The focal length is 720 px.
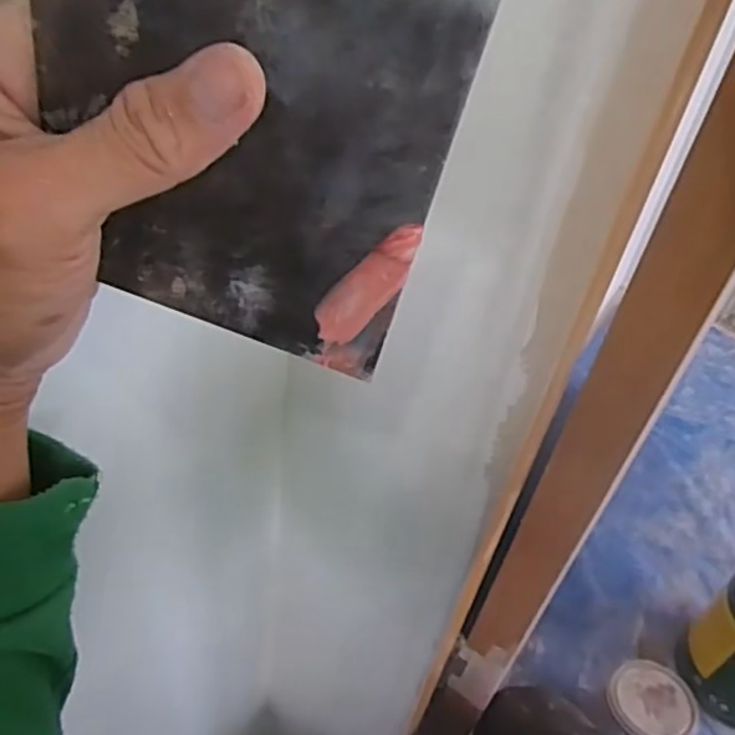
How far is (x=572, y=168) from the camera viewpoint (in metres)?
0.281

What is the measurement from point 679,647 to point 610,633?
9.2 cm

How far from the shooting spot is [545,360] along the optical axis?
0.334 m

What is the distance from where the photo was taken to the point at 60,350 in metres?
0.203

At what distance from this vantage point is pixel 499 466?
0.384m

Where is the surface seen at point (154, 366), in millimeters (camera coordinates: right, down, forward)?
(-97, 0, 325)

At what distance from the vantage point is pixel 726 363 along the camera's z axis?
149.6 centimetres

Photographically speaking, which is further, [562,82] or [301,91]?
[562,82]

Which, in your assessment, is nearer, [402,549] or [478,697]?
[402,549]

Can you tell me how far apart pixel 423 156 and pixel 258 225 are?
47 mm

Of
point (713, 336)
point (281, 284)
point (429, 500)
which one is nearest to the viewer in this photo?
point (281, 284)

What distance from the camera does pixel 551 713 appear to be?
0.710 meters

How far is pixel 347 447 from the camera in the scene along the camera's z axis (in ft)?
1.461

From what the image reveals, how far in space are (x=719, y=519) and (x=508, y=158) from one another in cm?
108.8

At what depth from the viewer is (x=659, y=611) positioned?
1053mm

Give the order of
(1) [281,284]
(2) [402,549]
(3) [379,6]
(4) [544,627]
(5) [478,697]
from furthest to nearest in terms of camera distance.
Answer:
(4) [544,627] → (5) [478,697] → (2) [402,549] → (1) [281,284] → (3) [379,6]

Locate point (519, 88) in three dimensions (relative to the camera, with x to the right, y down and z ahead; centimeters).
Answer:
(5.5, -10.2, 27.5)

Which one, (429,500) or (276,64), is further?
(429,500)

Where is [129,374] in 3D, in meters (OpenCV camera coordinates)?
(-0.103, 0.003, 0.309)

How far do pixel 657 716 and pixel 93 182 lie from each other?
87.3cm

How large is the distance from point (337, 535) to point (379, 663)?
140mm

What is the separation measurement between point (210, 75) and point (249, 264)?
0.182 ft

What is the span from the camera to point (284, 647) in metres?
0.678
